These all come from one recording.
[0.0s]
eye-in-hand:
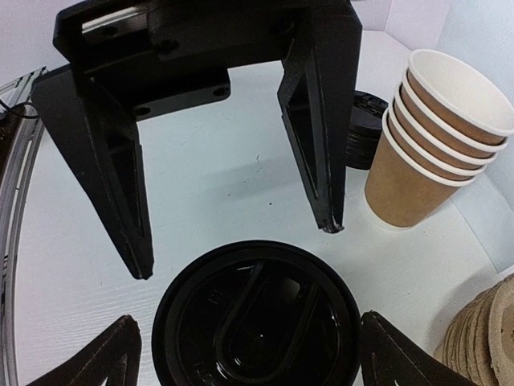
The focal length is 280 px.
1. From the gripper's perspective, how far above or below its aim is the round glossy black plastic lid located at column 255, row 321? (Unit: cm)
0.2 cm up
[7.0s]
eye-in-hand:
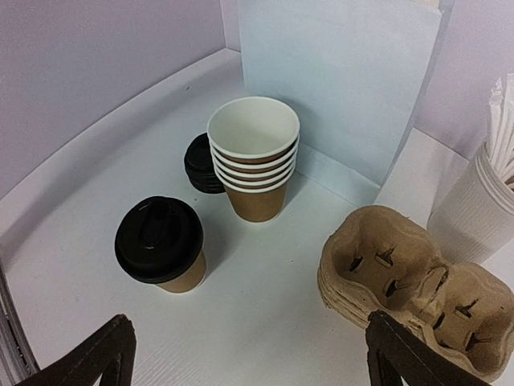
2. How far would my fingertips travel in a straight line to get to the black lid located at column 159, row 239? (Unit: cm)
16.3 cm
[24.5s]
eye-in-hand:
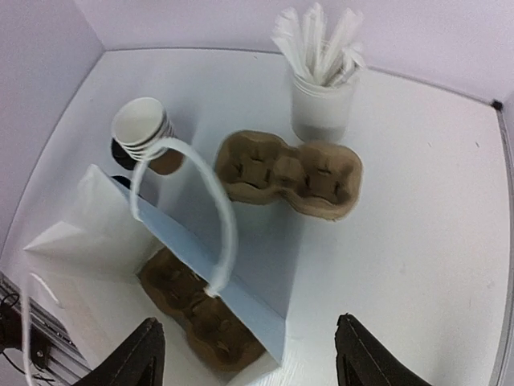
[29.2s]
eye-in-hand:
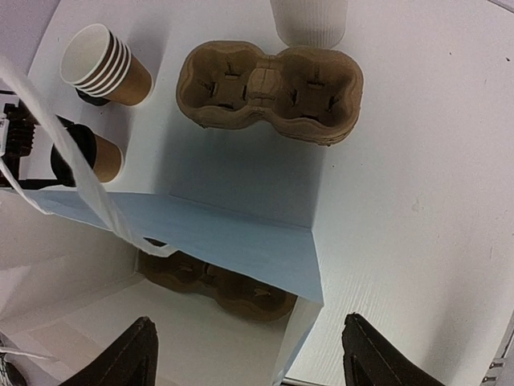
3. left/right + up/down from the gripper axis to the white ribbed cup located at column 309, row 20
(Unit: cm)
7.5 cm to the right; 14.9 cm up
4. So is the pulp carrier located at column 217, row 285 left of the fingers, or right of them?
left
